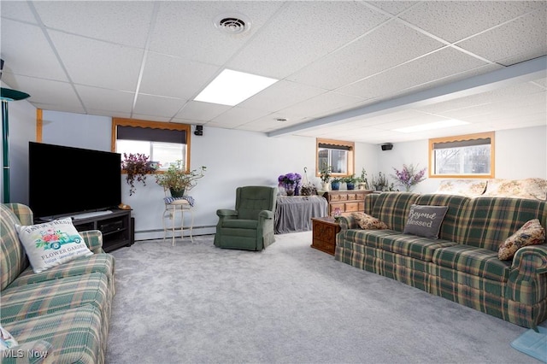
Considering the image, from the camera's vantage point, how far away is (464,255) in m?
2.68

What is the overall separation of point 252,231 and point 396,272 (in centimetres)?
214

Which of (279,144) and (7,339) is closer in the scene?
(7,339)

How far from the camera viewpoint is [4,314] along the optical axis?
5.07ft

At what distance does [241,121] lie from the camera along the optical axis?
17.0ft

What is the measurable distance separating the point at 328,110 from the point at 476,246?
2.58m

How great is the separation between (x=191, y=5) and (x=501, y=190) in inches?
244

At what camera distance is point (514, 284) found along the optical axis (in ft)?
7.53

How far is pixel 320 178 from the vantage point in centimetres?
723

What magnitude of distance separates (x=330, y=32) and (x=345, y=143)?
5.87m

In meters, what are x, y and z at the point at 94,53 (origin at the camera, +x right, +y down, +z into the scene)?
(-1.51, -1.09, 2.37)

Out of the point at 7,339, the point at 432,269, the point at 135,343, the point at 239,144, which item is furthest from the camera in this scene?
the point at 239,144

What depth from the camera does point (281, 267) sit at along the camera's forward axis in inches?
145

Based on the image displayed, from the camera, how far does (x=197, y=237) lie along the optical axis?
5.51 meters

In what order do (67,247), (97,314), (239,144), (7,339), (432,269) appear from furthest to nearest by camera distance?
(239,144)
(432,269)
(67,247)
(97,314)
(7,339)

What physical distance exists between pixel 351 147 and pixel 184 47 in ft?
20.4

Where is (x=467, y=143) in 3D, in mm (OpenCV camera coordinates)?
(4322, -845, 6242)

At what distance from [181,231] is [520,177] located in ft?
21.7

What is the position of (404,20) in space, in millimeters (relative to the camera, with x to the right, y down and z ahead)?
(871, -1070, 1865)

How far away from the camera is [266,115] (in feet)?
15.4

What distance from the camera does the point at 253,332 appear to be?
215 centimetres

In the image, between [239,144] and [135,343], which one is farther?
[239,144]

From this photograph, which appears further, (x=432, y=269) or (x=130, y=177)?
(x=130, y=177)
